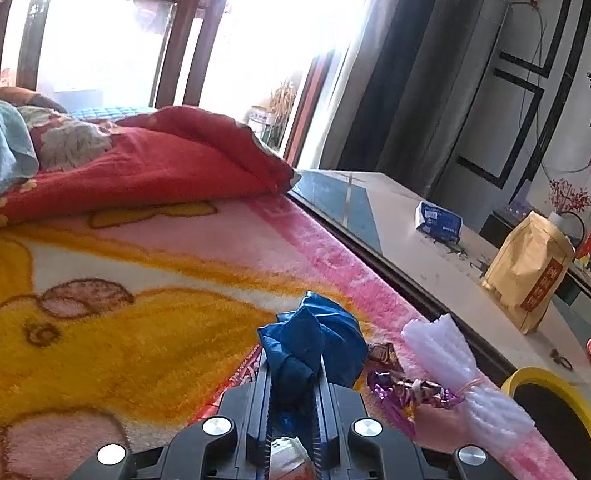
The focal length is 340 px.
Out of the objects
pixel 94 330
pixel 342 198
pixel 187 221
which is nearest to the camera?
pixel 94 330

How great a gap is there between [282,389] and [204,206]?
0.355 metres

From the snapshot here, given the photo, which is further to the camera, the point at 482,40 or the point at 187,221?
the point at 482,40

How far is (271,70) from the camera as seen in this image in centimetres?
245.5

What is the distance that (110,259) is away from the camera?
0.284 meters

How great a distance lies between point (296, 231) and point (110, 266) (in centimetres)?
23.6

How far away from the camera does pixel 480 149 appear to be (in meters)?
2.133

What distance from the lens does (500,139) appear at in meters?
2.007

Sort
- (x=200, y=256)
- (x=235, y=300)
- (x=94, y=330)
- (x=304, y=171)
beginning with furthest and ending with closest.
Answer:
1. (x=304, y=171)
2. (x=200, y=256)
3. (x=235, y=300)
4. (x=94, y=330)

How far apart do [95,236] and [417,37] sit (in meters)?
2.055

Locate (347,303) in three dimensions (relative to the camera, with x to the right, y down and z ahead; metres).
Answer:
(0.053, 0.063, 0.338)

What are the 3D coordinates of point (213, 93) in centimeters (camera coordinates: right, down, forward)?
(-59.8, -110.7, 233.5)

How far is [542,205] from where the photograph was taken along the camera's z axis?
5.853 ft

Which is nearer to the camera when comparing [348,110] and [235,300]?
[235,300]

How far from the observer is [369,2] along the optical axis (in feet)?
4.726

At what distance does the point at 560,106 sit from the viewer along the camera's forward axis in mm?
1637

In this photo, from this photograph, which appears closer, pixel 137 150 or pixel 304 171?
pixel 137 150

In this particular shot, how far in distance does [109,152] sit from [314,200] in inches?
25.38

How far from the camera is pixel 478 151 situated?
2.141 m

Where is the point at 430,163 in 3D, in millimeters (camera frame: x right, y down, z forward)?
(889, -524, 2116)

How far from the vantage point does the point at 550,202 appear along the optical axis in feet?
5.705

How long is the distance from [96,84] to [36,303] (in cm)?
137.5

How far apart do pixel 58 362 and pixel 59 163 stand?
29.5 centimetres
